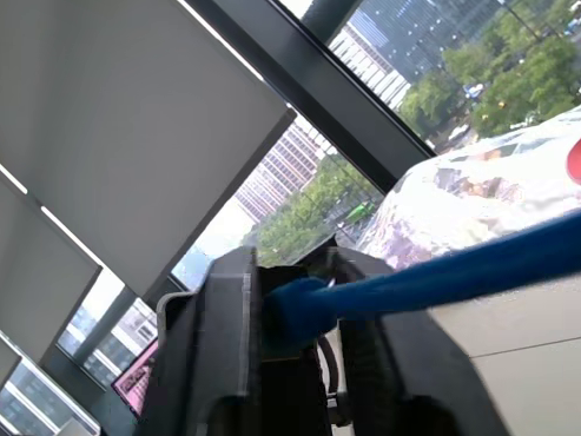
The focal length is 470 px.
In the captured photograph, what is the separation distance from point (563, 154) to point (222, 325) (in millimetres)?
589

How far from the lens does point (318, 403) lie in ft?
0.411

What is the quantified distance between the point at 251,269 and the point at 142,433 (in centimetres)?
3.4

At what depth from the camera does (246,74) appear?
1.375 meters

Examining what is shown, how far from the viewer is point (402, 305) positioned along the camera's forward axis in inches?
2.49

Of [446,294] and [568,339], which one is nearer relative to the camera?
[446,294]

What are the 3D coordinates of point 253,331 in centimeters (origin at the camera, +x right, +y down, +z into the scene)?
(-0.5, 1.7, 6.8)

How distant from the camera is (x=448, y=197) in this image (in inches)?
23.29

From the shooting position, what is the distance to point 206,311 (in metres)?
0.071

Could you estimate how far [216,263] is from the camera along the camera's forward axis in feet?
0.284

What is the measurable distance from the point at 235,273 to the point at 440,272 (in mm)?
37

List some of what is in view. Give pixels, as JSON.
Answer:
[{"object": "blue cord", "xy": [451, 277]}]

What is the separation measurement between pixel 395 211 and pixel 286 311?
23.51 inches

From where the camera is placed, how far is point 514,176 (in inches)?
22.27

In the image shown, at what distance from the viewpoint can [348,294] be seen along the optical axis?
71 millimetres

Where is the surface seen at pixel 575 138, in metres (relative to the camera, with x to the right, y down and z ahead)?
(0.326, -0.091, 0.557)

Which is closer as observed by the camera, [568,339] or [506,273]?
[506,273]
